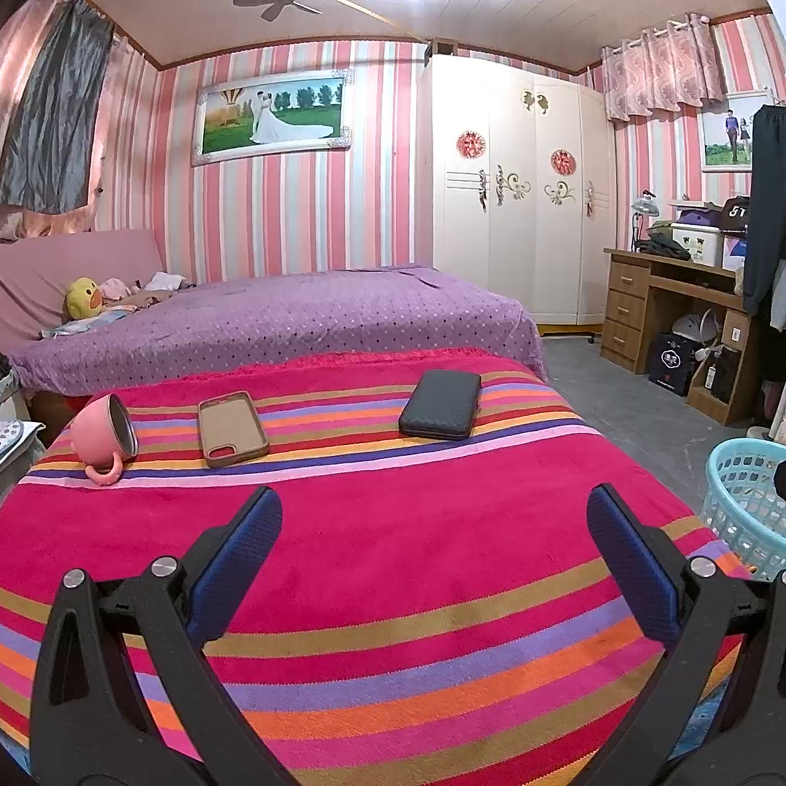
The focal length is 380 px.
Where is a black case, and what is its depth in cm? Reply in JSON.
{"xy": [440, 410], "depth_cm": 42.5}
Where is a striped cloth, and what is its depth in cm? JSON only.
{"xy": [433, 620], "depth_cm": 19.4}
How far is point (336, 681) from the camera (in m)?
0.15
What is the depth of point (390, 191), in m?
2.75
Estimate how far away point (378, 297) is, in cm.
132.7
